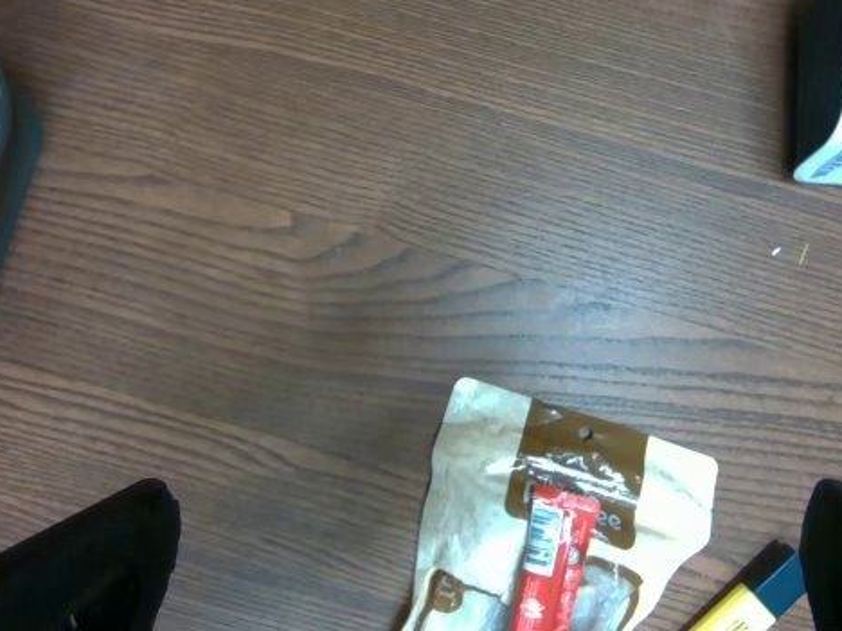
Operator: If the image gets a direction arrow showing which way the highlighter @ (x=756, y=603) must move to reach the gripper, does it point right or left?
Robot: left
Operator: To centre the highlighter @ (x=756, y=603) by extending the frame, which side should I extend, left or right?
Robot: right
